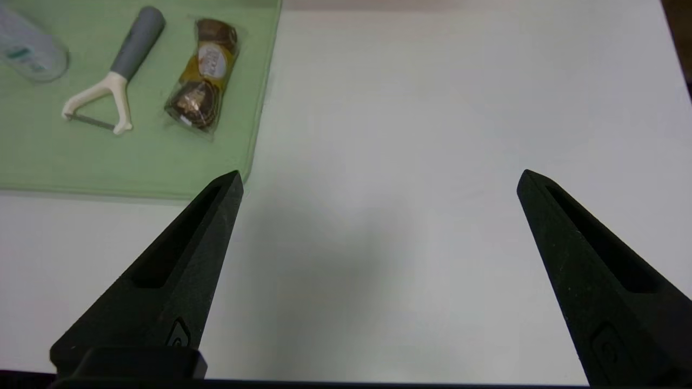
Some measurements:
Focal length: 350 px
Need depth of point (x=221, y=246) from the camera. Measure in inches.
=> Around 4.0 inches.
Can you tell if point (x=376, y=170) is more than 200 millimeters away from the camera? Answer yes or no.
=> yes
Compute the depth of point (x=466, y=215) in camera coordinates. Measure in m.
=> It's roughly 0.295 meters from the lens.
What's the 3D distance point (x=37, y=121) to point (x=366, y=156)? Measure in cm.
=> Estimated: 32.4 centimeters.
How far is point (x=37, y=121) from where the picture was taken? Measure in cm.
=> The depth is 34.0 centimeters.
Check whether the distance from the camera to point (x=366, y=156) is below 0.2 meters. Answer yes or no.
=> no
